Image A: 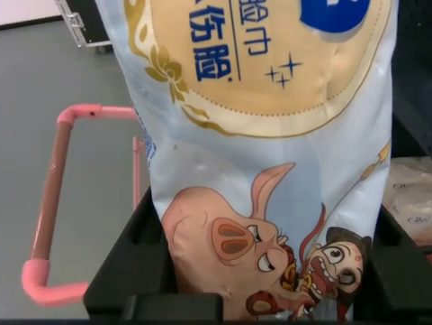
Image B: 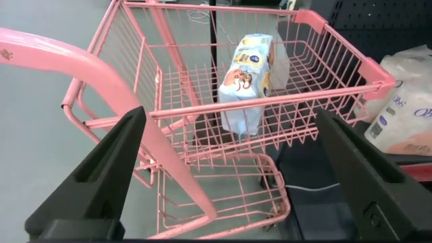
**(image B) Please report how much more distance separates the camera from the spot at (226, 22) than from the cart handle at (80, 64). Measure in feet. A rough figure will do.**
6 ft

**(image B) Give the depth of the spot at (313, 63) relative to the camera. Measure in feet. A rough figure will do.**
2 ft

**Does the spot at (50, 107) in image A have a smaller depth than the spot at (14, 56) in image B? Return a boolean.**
false

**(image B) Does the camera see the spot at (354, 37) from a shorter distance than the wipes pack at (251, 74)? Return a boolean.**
false

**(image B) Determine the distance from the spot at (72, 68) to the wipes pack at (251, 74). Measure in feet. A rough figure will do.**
1 ft

